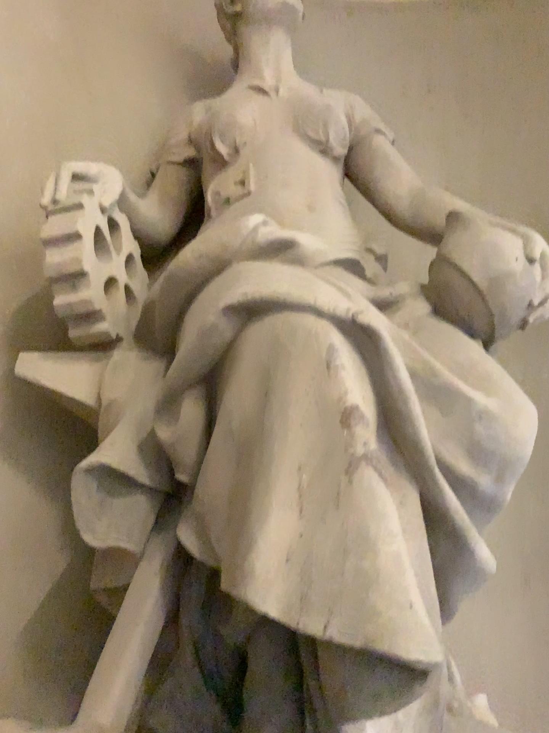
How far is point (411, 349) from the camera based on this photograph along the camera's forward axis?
1494 mm

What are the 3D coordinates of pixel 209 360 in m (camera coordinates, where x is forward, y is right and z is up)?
(1.30, -0.14, 0.01)

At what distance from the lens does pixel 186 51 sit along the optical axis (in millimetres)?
3012

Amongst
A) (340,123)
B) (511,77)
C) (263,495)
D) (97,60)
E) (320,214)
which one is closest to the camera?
(263,495)

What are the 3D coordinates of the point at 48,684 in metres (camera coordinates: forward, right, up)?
(1.90, -0.70, -0.99)

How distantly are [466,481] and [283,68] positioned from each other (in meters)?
1.84

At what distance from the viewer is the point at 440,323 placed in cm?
171

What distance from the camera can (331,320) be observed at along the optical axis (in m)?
1.17

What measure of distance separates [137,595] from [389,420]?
2.31 feet

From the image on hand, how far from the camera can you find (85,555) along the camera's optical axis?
2084 millimetres

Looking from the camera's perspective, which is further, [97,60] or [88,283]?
[97,60]

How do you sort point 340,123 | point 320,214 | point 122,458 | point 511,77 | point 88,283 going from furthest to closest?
1. point 511,77
2. point 340,123
3. point 320,214
4. point 88,283
5. point 122,458

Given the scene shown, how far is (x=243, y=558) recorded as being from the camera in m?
1.03

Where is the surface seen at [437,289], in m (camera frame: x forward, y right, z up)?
(1.75, 0.46, 0.21)

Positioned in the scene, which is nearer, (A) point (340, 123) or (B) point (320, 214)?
(B) point (320, 214)

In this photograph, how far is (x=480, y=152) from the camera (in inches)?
122

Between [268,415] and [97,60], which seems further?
[97,60]

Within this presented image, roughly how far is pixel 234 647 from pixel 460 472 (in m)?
0.68

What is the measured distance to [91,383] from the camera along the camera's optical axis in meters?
1.75

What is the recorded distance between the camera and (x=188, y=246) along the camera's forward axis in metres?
1.57

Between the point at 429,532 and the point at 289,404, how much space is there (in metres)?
0.50

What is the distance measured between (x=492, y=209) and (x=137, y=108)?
1.73 meters

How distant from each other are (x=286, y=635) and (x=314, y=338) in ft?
2.10
